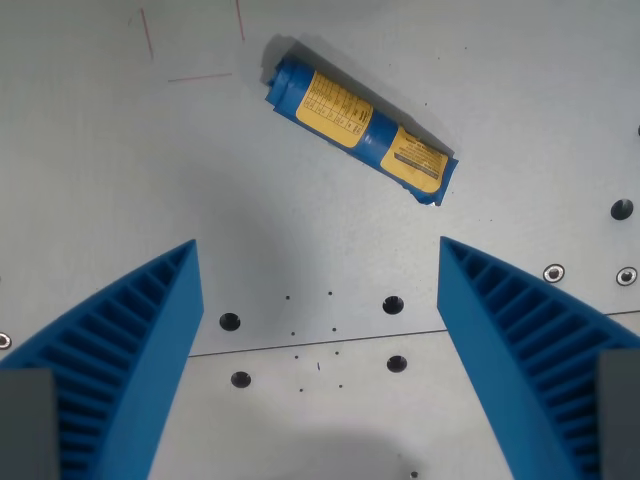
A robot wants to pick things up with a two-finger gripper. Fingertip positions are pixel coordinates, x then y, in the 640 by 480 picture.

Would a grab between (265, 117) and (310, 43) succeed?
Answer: No

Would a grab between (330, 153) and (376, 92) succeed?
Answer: Yes

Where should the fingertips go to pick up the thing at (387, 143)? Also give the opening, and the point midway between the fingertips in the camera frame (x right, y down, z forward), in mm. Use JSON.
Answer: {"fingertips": [[341, 164], [387, 93]], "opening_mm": 60, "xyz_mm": [29, -85, 440]}

